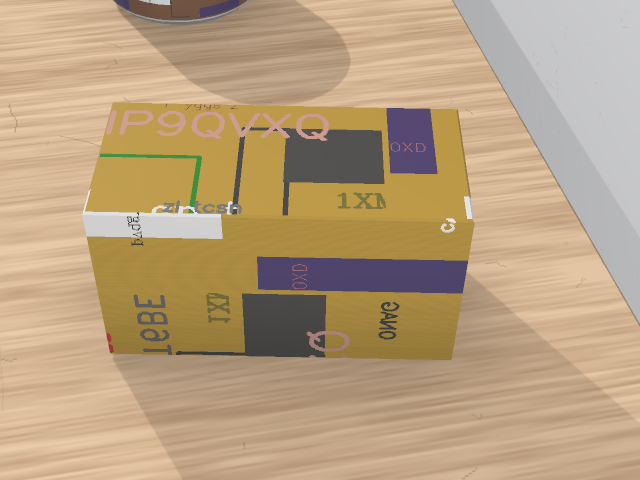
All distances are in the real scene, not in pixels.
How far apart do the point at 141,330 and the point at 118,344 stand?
0.49 inches

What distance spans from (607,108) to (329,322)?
0.715 feet

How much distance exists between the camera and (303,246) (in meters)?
0.33

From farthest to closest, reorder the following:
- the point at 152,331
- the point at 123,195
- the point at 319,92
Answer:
1. the point at 319,92
2. the point at 152,331
3. the point at 123,195

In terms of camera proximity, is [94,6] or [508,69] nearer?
[94,6]

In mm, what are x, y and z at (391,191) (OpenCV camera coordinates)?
(24, -16, 333)

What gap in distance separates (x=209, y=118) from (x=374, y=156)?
0.06 m

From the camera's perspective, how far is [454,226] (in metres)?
0.33

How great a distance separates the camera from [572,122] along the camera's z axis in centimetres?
53.9

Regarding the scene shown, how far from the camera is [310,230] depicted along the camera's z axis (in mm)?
327

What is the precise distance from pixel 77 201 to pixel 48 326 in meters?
0.07

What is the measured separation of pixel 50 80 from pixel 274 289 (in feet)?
0.71

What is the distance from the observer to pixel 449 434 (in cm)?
34.9

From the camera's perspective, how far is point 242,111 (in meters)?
0.36

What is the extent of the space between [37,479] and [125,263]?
0.08m

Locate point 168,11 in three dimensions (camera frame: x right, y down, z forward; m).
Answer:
(-0.080, -0.121, 0.528)

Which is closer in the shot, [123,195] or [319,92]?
[123,195]

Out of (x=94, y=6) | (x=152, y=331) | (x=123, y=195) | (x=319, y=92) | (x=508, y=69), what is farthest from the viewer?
(x=508, y=69)

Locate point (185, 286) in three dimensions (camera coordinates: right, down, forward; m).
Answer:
(-0.047, 0.016, 0.346)

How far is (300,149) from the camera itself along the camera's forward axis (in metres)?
0.35

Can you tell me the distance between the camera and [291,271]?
1.117 feet

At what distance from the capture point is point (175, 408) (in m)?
0.35

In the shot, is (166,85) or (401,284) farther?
(166,85)
